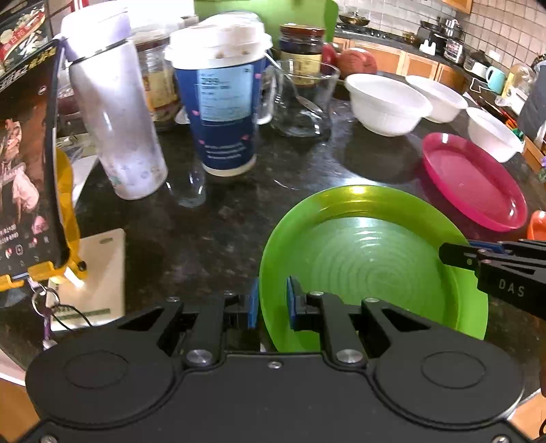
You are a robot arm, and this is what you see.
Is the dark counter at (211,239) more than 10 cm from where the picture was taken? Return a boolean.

true

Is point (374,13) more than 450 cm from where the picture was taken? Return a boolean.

false

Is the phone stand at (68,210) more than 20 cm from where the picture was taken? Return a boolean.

false

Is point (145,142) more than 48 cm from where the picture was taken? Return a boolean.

false

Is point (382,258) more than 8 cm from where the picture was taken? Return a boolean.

true

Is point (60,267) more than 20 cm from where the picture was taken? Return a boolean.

false

